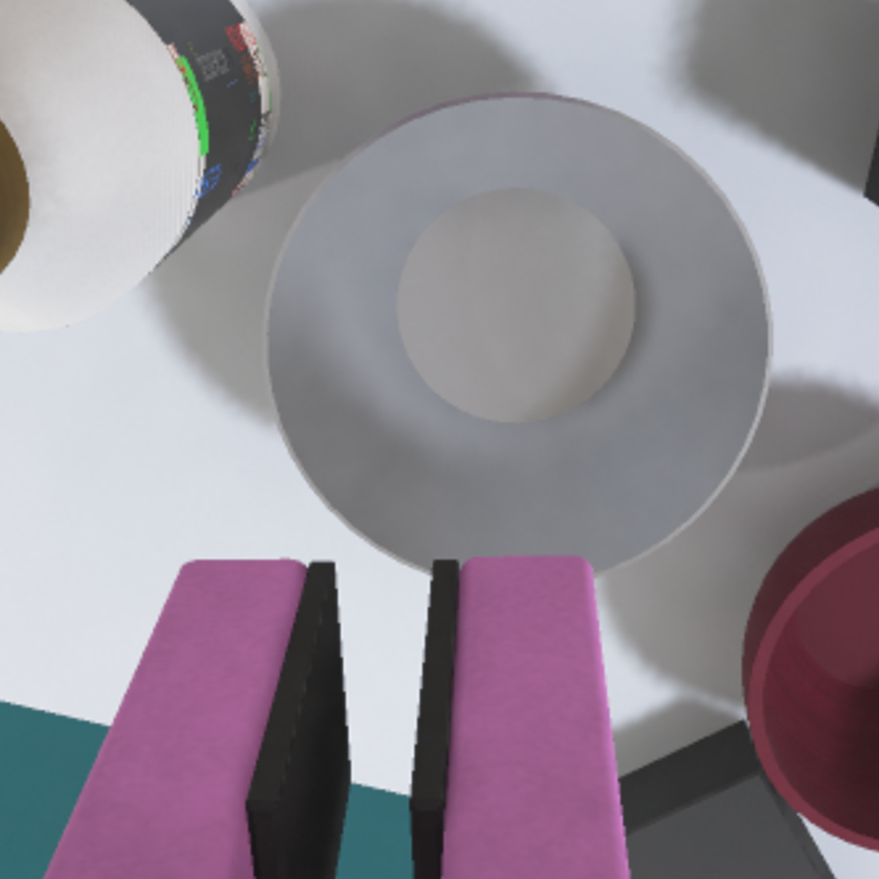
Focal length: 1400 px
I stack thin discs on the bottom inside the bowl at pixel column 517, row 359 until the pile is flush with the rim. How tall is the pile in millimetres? 41 mm
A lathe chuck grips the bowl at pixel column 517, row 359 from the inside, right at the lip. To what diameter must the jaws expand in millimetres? 99 mm
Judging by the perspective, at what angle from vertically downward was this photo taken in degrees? 19 degrees
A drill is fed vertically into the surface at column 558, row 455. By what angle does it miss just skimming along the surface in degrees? 30 degrees
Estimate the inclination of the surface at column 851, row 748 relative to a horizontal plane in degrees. 65 degrees
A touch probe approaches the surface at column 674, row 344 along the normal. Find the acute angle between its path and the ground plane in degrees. 30 degrees
